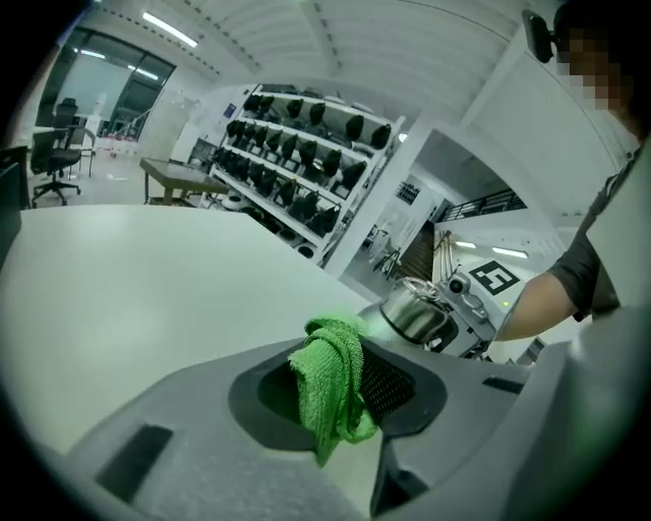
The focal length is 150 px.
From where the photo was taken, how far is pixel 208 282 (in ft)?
0.56

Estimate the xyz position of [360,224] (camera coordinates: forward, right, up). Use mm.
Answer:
(1737, 333, 403)

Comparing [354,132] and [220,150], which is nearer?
[354,132]

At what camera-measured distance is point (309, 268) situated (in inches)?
14.90

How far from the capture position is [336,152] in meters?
1.18

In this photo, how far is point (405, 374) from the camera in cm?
6.2

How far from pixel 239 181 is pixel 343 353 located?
214.3 cm

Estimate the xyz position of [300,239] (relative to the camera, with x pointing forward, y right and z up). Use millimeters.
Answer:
(1818, -374, 236)

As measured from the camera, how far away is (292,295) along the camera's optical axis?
10.01 inches

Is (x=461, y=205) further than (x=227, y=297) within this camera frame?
Yes

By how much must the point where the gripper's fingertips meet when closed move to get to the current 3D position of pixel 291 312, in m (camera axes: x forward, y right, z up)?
(0.108, -0.068, -0.026)

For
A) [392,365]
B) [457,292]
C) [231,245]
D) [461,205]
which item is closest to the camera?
[392,365]

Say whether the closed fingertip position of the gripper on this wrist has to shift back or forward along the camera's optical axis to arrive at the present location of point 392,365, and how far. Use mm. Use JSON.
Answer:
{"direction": "back", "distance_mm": 43}

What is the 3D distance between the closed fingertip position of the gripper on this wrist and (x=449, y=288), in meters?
0.16

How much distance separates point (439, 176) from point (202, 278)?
8.55 meters

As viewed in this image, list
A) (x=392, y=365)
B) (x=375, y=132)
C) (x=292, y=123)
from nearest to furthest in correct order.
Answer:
(x=392, y=365) < (x=375, y=132) < (x=292, y=123)

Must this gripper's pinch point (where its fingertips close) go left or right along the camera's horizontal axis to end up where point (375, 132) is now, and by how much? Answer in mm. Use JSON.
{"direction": "right", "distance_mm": 358}

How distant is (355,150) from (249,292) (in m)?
1.69

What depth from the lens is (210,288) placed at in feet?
0.55

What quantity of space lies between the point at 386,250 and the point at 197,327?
325.1 cm

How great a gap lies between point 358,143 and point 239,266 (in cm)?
171.1

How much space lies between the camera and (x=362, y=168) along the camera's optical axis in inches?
45.44

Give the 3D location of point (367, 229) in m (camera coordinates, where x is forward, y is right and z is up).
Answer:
(1.759, 0.420, 0.349)

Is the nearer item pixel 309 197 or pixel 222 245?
pixel 222 245

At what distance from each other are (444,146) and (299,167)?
691.4 cm

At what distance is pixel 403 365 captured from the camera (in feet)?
0.21

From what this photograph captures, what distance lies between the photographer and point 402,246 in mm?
3421
